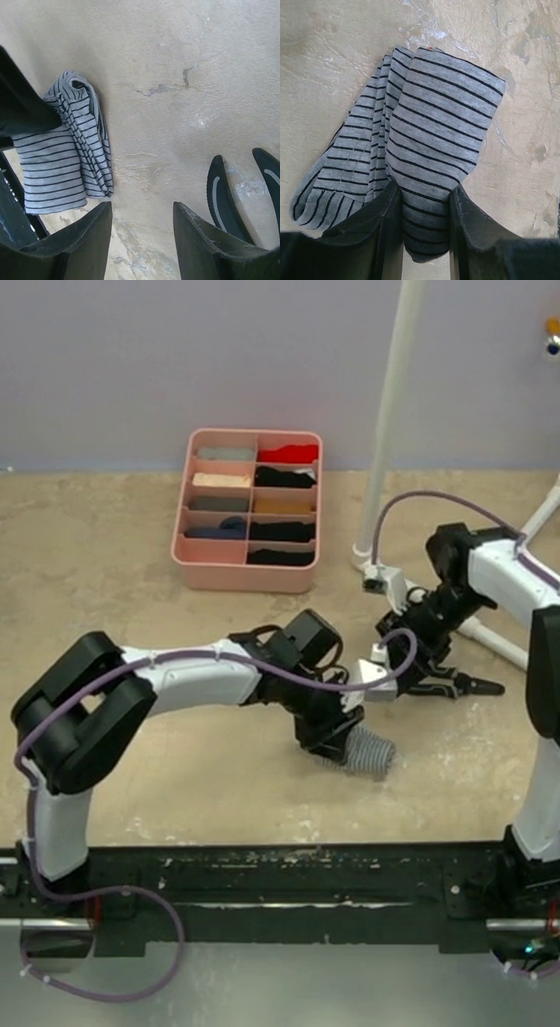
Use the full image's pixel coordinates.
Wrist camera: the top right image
camera-to-rolled grey striped underwear near <441, 110> distance: 0.12 metres.
camera-to-point at <296, 210> distance: 0.14 metres.
camera-to-point at <379, 255> distance: 0.07 metres.
camera-to-point at <550, 154> distance: 0.20 metres.
camera-to-point at <299, 130> distance: 0.14 metres.
camera-to-point at <476, 91> distance: 0.11 metres.
the point at <296, 210> / the rolled grey striped underwear near <441, 110> distance: 0.10 metres.
